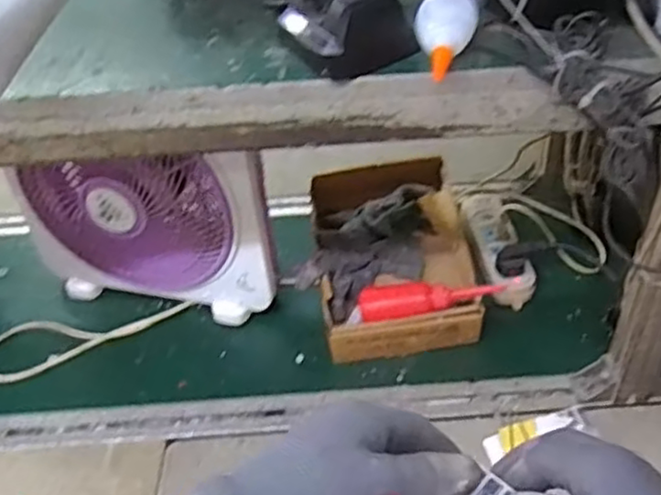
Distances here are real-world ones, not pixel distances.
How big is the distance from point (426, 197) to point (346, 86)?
1.166ft

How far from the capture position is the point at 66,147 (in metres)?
0.53

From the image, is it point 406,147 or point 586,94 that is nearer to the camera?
point 586,94

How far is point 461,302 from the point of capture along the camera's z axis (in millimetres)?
751

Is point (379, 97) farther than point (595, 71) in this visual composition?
Yes

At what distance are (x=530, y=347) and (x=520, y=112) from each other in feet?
1.20

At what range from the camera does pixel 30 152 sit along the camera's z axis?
533 mm

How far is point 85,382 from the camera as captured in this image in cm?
81.3

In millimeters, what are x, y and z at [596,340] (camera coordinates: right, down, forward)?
(313, 108, 763)

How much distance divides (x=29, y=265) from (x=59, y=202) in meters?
0.21

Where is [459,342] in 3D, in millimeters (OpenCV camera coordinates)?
(150, 107, 760)

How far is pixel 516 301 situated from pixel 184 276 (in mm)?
404

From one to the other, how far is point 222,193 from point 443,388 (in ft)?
1.06

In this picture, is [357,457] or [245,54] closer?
[357,457]

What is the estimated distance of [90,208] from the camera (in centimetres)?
75.1

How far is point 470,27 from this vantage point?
0.48m

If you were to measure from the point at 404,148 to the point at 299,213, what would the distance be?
7.01 inches

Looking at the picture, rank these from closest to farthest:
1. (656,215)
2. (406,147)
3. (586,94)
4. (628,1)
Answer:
(586,94)
(628,1)
(656,215)
(406,147)

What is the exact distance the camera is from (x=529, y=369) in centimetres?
75.1

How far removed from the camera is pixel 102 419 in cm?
77.4

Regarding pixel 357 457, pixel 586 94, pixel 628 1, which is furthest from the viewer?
pixel 628 1

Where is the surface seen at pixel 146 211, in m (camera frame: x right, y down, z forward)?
(-0.199, -0.041, 0.757)

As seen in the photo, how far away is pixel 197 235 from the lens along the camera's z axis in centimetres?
77.2
